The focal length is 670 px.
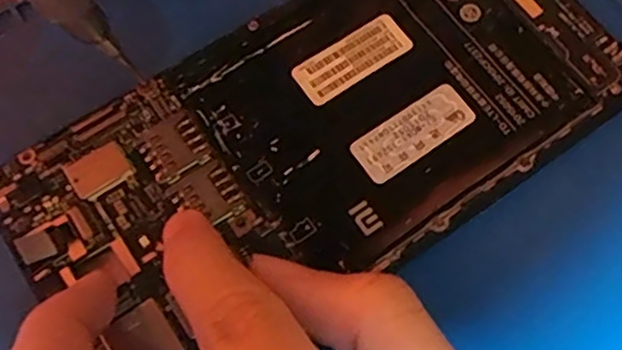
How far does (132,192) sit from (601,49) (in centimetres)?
11.9

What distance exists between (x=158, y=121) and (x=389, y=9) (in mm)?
65

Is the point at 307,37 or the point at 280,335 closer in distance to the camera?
the point at 280,335

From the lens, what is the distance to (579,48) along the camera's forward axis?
163 mm

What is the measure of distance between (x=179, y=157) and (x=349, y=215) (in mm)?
41

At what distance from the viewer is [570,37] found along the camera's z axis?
6.47 inches

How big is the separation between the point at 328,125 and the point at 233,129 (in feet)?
0.075

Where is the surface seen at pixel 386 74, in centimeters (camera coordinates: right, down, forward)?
(1.9, -2.5, 16.6)

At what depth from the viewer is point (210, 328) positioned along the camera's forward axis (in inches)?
4.59

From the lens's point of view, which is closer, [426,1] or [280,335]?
[280,335]

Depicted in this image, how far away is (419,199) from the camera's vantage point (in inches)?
6.01

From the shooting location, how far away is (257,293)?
119 millimetres

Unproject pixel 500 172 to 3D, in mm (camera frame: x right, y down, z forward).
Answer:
(45, -1, 153)

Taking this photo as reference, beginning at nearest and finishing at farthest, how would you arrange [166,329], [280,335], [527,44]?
1. [280,335]
2. [166,329]
3. [527,44]

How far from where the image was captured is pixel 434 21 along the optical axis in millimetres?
171

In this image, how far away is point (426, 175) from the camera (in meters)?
0.155

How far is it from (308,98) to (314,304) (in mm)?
60

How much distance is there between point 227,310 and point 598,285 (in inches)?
3.56

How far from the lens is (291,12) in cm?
17.5

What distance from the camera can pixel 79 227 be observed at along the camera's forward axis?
0.503 feet

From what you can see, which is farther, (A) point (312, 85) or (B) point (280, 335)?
(A) point (312, 85)

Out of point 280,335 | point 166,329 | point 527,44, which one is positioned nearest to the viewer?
point 280,335

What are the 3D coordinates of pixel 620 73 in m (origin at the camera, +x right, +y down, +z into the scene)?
(0.077, -0.025, 0.159)
